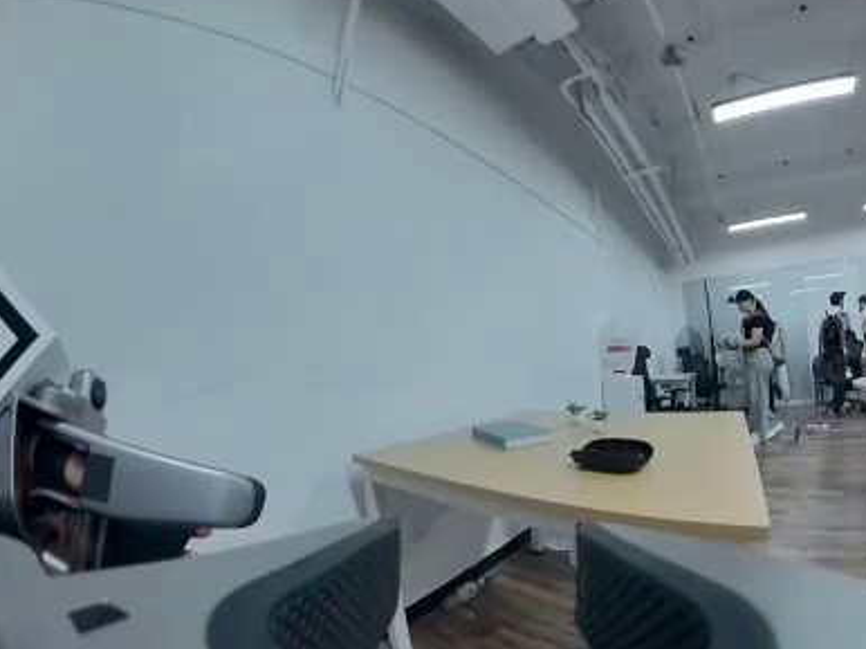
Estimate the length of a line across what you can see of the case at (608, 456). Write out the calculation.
Actual size ≈ 17.1 cm
Endpoints: (570, 456), (651, 456)
Size in the image = 651 − 570 = 81 px
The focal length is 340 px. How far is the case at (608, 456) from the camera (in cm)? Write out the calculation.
Distance from the camera = focal length × actual size ÷ size in the image = 340 × 17.1 ÷ 81 = 71.8 cm
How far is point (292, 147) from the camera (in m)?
0.958
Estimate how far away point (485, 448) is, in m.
1.014
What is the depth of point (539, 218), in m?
2.232
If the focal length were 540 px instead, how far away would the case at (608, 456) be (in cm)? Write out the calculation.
Distance from the camera = focal length × actual size ÷ size in the image = 540 × 17.1 ÷ 81 = 114.0 cm
